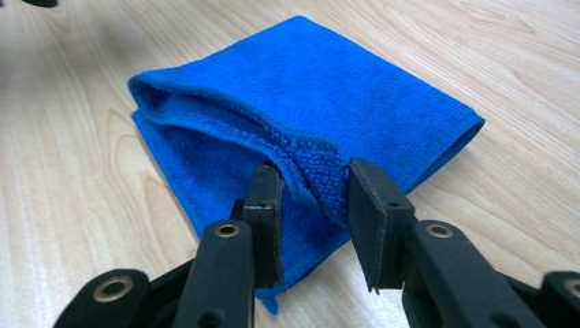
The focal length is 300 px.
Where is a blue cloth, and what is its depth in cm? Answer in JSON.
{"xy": [293, 99], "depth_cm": 17.6}
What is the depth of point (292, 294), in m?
0.13
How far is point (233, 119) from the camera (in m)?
0.13
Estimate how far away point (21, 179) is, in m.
0.18
